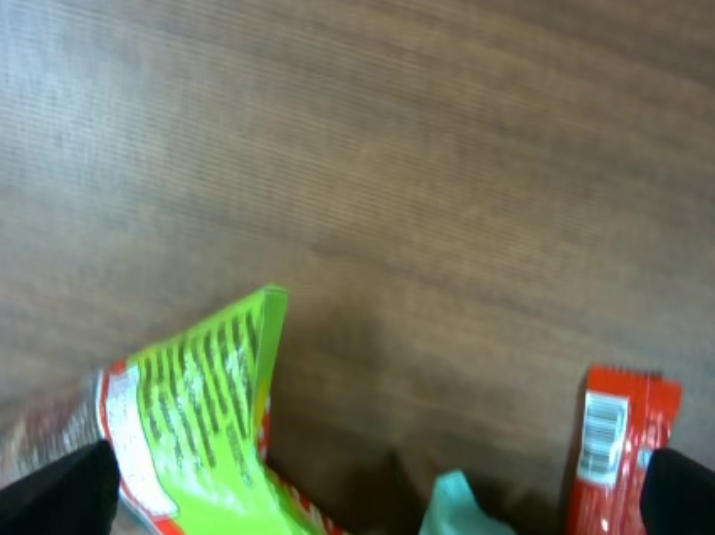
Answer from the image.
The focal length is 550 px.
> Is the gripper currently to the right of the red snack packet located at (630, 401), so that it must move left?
No
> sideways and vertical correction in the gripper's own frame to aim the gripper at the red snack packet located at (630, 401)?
Right by 93 mm / down by 58 mm
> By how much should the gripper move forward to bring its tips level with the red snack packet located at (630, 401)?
95 mm
